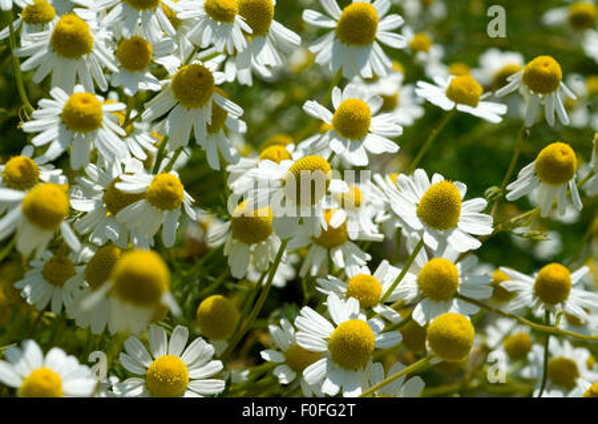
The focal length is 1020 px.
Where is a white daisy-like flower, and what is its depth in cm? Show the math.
Location: (169, 366)
Edge pixels: (121, 363), (222, 367)
Size in the image = sqrt((222 - 121)^2 + (367 - 363)^2) = 101 px
True size ≈ 2.1 cm
Depth = focal length * true size / size in the image = 1020 * 2.1 / 101 = 21.2 cm
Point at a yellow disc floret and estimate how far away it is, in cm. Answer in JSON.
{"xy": [141, 278], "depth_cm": 16.3}
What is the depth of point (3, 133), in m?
0.265
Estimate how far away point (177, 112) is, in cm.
21.8
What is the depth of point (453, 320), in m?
0.203
